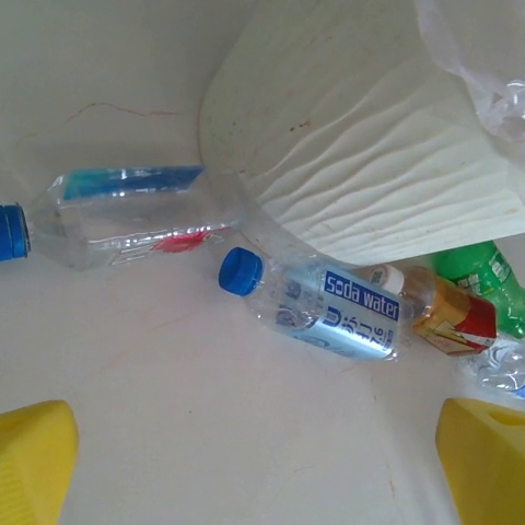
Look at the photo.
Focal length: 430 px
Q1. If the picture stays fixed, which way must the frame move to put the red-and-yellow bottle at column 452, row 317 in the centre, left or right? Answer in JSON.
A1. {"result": "right"}

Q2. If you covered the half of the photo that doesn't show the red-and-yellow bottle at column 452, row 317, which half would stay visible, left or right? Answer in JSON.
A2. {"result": "right"}

